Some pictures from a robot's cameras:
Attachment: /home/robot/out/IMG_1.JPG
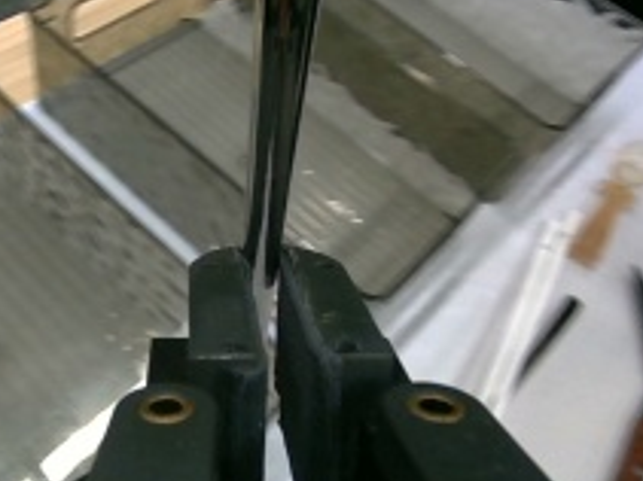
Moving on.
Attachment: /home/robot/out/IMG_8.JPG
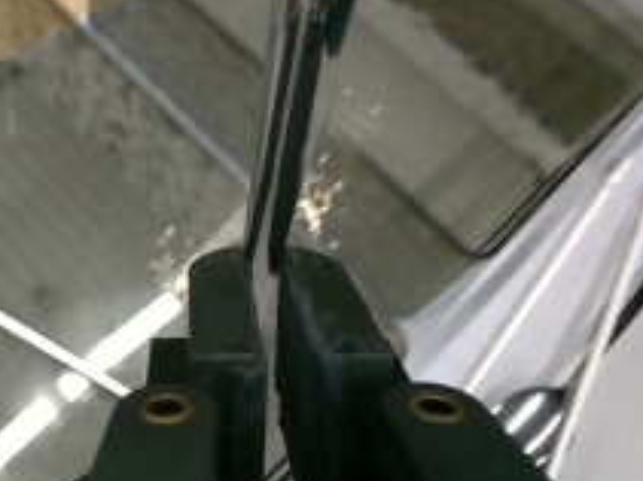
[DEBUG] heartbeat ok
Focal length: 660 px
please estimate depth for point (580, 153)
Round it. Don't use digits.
Thirteen inches
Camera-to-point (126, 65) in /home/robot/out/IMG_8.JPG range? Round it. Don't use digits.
Fifteen inches
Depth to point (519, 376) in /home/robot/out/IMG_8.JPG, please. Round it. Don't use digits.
Fourteen inches
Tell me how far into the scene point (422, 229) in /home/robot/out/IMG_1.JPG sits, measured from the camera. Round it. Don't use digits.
Eighteen inches
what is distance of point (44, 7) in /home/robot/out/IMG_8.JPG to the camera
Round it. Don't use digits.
Twelve inches
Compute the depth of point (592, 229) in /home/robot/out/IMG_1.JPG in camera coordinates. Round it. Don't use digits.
Nineteen inches
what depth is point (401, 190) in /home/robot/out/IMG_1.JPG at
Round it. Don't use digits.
Eighteen inches
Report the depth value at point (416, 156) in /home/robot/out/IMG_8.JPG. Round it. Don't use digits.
Sixteen inches
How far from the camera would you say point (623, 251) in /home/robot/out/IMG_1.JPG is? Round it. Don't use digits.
Nineteen inches
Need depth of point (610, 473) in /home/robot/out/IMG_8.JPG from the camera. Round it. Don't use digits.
Fourteen inches
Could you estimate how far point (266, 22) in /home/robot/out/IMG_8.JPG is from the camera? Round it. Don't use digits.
Seventeen inches
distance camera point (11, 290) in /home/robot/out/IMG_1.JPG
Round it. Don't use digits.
Thirteen inches
